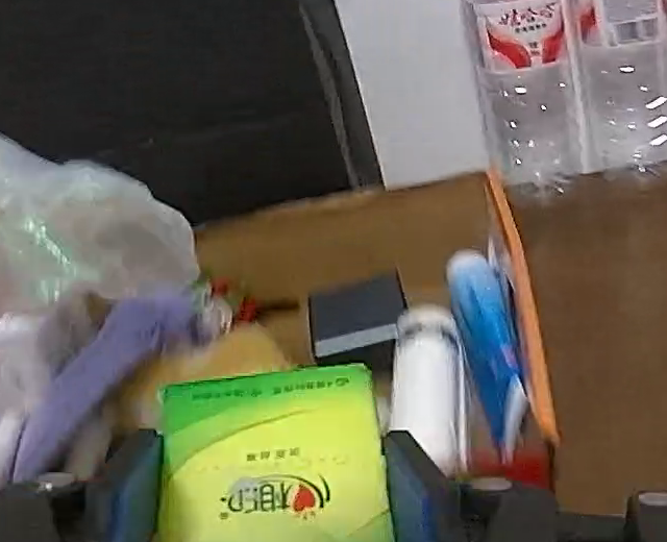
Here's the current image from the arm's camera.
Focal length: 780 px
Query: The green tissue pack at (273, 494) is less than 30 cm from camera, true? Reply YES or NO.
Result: YES.
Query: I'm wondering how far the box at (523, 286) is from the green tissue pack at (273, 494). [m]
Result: It's about 0.226 m.
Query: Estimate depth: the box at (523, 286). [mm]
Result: Around 334 mm.
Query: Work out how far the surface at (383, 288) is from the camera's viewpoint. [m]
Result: Roughly 0.429 m from the viewpoint.
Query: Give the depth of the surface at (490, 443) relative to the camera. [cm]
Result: Estimated at 35.3 cm.
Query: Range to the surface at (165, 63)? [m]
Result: It's about 0.433 m away.
